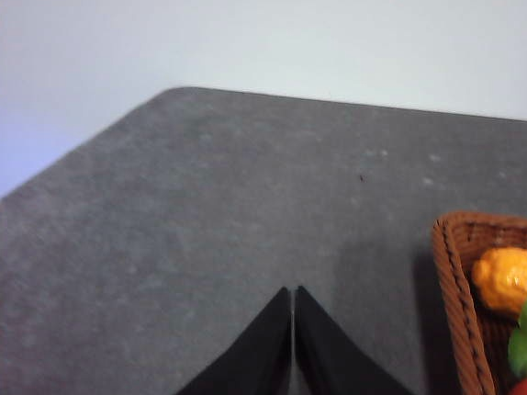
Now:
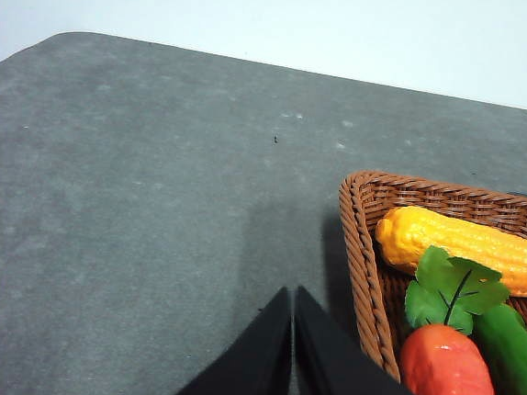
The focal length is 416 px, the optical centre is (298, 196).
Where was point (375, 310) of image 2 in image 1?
[476, 360]
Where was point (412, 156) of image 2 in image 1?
[507, 190]
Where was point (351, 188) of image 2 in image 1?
[443, 230]
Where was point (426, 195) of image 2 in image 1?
[526, 235]
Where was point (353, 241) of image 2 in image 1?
[448, 285]
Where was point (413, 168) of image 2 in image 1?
[509, 203]
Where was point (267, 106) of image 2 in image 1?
[352, 144]
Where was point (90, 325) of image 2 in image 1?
[201, 359]
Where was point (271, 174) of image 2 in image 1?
[358, 212]
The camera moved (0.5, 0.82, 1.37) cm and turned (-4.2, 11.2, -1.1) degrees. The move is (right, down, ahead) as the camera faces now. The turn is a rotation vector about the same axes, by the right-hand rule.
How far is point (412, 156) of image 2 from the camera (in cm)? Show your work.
In image 1: (507, 190)
Lens distortion: small
Without the rotation = (507, 190) rotated by (4.2, -11.2, 1.1) degrees = (414, 164)
Parallax in y = 164 - 156 = 8 px, too small to triangulate
Depth by eye ≈ 51.5 cm
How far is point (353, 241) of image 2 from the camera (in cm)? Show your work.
In image 1: (448, 285)
Lens distortion: small
Without the rotation = (448, 285) rotated by (4.2, -11.2, 1.1) degrees = (359, 252)
Parallax in y = 252 - 241 = 11 px
Pixels from centre = 252 - 196 = 56 px
Depth = (focal length × move down - pixels from centre × move ahead) / parallax = (416 × 0.82 - 56 × 1.37) / 11 = (341.12 - 76.72) / 11 = 264.4 / 11 = 24.0 cm
